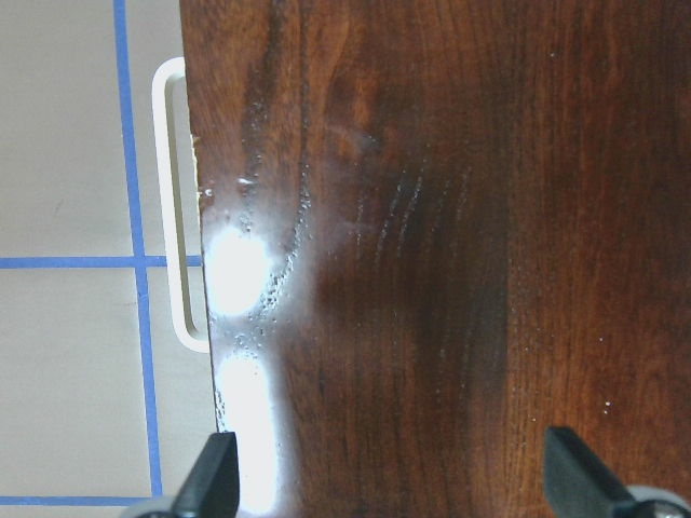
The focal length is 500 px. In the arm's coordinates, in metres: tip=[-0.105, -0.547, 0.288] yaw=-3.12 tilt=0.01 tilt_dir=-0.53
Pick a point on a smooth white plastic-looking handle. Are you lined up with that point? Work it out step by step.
Smooth white plastic-looking handle: pixel (171, 70)
Going straight down, the gripper lands at: (377, 360)
Gap right in the picture ≈ -0.109 m
Gap up in the picture ≈ 0.151 m
Picture right, in the arm's axes = (cos(yaw), sin(yaw)) = (cos(-3.12), sin(-3.12)) = (-1.000, -0.022)
Picture up, in the arm's axes = (-sin(yaw), cos(yaw)) = (0.022, -1.000)
Move = gap right × picture right + gap up × picture up = -0.109 × (-1.000, -0.022) + 0.151 × (0.022, -1.000) = (0.112, -0.149) m
Target = tip + move = (-0.105, -0.547) + (0.112, -0.149) = (0.007, -0.696) m
Length of the move = √(0.112² + (-0.149)²) = 0.186 m
Lined up (within 0.02 m)? 0.186 ≥ 0.02, so no
